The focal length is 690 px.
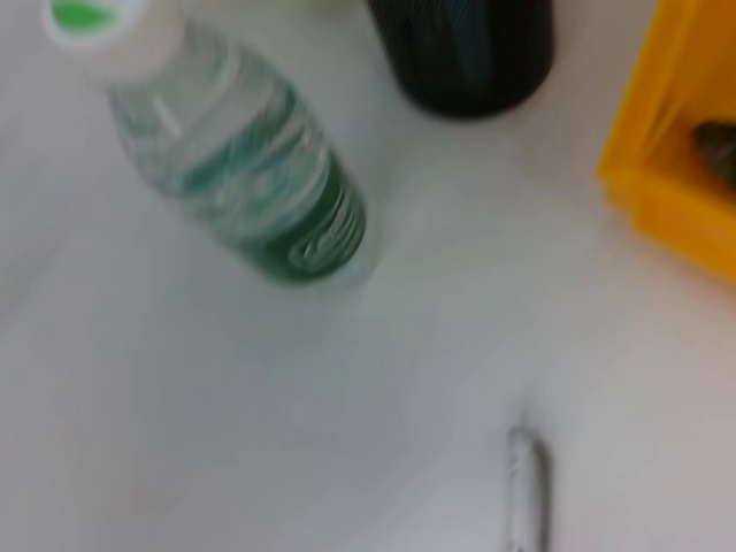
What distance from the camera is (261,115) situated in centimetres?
21.9

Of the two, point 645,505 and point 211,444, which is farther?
point 211,444

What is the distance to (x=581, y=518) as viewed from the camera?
269mm

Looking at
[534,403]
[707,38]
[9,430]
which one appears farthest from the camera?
[9,430]

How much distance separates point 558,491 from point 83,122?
1.038 feet

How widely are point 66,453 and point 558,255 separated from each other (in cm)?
24.4

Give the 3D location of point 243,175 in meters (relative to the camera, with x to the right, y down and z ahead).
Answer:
(-0.042, -0.033, 0.224)

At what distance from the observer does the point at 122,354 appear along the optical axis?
13.35 inches

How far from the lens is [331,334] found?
0.318 metres

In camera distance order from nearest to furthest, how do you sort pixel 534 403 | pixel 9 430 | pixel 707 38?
pixel 707 38 < pixel 534 403 < pixel 9 430

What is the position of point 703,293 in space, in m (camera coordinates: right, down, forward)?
(0.134, 0.007, 0.287)

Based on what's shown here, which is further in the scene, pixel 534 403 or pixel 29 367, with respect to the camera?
pixel 29 367

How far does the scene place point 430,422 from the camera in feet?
0.964

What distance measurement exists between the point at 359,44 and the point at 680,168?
0.175m

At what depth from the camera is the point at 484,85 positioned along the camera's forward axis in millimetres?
317

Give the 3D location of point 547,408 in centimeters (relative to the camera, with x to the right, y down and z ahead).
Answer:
(7.0, 5.4, 28.5)

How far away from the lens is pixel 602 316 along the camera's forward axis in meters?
0.293

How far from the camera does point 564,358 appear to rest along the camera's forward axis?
0.954 ft

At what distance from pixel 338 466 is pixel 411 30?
18.4 centimetres

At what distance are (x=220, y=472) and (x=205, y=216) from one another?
0.419 ft

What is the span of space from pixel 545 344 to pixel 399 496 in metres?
0.088

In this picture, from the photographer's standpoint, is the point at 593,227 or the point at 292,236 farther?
the point at 593,227

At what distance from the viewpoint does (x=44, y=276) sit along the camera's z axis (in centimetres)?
36.5
